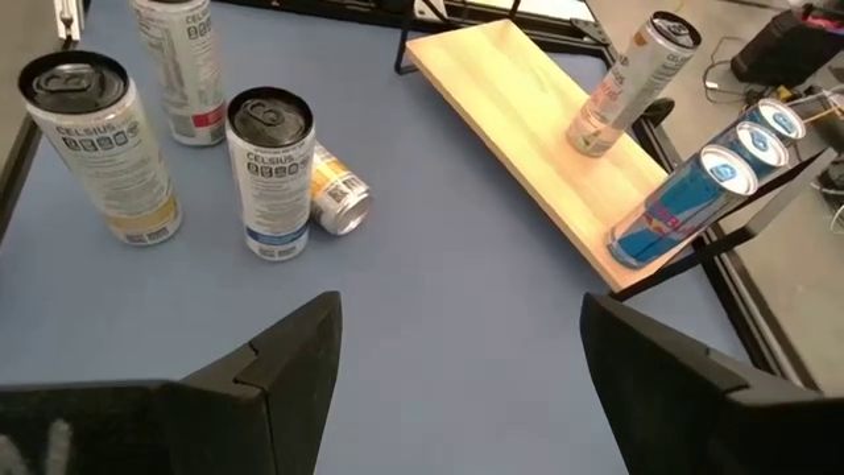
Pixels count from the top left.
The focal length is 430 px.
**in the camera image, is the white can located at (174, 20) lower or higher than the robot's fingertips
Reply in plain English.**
In the camera image, the white can located at (174, 20) appears higher than the robot's fingertips.

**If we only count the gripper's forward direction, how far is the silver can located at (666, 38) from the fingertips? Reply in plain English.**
The silver can located at (666, 38) is 33 centimetres ahead.

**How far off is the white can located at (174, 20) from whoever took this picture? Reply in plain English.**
It's 32 centimetres away.

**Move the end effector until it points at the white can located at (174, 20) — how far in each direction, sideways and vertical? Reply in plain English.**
Needs 20 centimetres to the left and 10 centimetres up to point at the white can located at (174, 20).

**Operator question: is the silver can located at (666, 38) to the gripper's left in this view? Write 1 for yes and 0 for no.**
0

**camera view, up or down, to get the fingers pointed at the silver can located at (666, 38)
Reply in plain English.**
In the picture, up.

